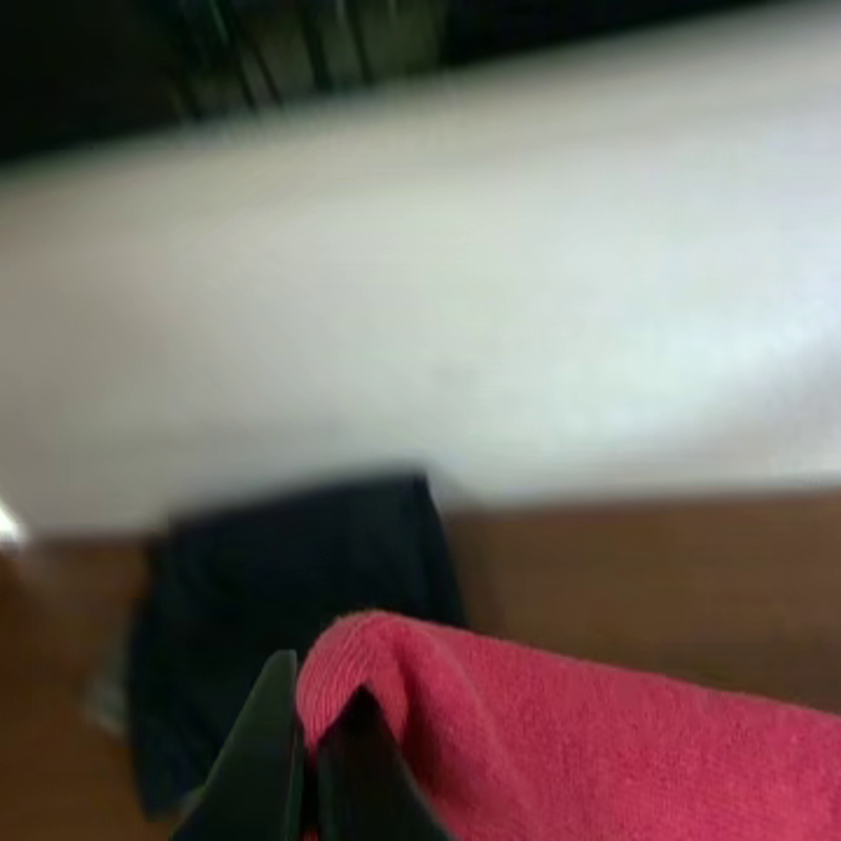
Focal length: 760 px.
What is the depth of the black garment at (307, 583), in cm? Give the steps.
Physical size ≈ 30.5 cm
Opposite edges: (128, 696), (431, 505)
Size in the image = √((431 − 128)² + (696 − 505)²) = 358 px
Distance = focal length × physical size / size in the image = 760 × 30.5 / 358 = 64.7 cm
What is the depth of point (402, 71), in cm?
48.0
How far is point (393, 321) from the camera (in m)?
0.58
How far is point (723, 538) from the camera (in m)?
0.66
